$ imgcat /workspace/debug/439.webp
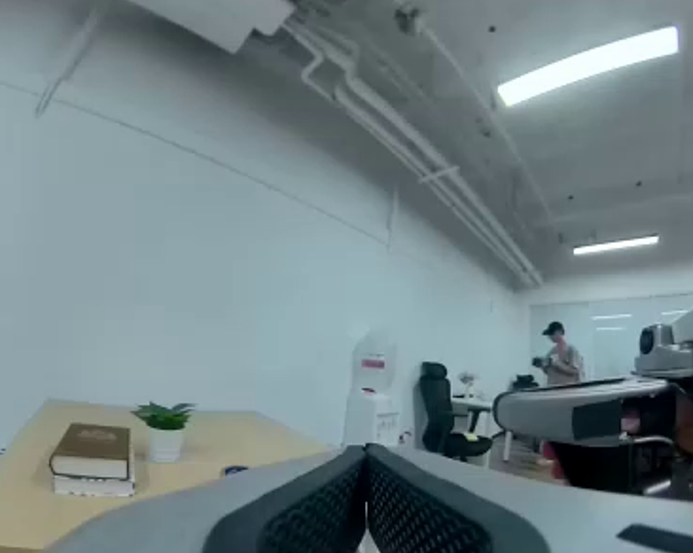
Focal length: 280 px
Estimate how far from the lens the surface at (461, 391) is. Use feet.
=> 9.3 ft
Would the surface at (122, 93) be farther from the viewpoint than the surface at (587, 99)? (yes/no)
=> no
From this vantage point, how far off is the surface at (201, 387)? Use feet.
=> 4.3 ft
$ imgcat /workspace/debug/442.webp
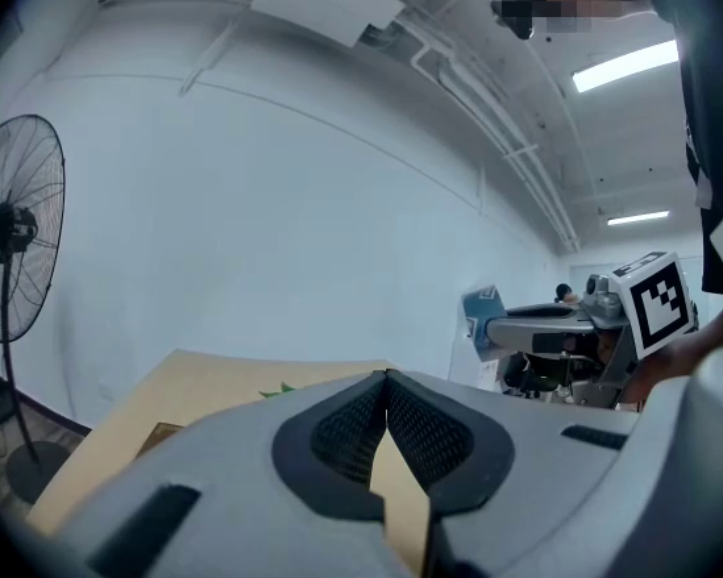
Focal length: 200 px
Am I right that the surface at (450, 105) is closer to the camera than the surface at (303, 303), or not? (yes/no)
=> no
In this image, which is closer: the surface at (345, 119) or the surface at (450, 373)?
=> the surface at (345, 119)
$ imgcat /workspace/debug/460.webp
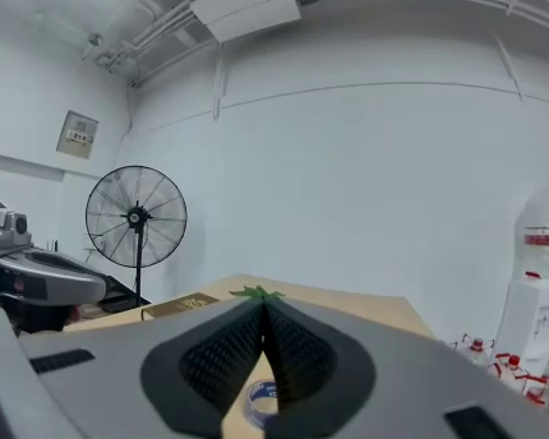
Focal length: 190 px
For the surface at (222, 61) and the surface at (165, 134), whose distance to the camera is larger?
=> the surface at (165, 134)
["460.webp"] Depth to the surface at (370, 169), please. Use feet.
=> 3.6 ft
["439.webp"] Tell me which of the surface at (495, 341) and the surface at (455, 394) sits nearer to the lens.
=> the surface at (455, 394)
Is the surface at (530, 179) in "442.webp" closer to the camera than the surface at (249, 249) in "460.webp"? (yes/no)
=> no
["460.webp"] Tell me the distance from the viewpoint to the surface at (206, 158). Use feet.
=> 5.2 ft
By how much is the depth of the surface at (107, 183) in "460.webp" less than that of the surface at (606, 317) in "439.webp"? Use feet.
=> 8.8 ft
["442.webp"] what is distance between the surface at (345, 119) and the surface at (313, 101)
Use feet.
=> 0.8 ft
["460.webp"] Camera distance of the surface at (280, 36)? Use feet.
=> 4.6 ft
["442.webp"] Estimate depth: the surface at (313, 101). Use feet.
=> 3.1 ft
